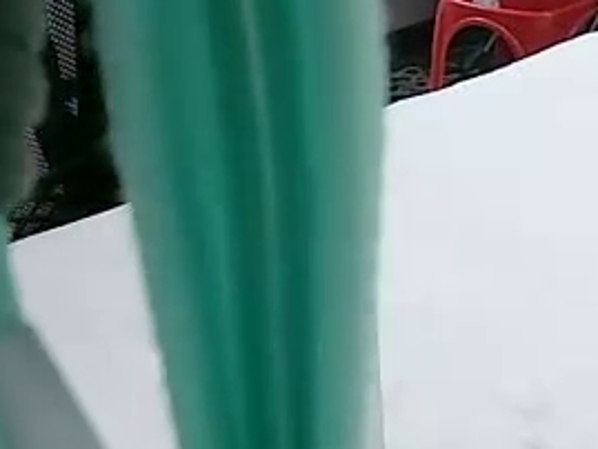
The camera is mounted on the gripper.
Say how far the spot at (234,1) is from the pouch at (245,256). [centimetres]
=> 2.2 cm
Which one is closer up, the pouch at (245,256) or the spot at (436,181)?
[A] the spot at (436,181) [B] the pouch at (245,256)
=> B
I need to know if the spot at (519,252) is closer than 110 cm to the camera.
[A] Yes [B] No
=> A
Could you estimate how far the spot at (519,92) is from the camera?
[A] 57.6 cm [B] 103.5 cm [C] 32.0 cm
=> A
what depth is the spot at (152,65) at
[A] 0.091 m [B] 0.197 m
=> A
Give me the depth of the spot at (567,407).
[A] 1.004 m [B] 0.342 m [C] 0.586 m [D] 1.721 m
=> B
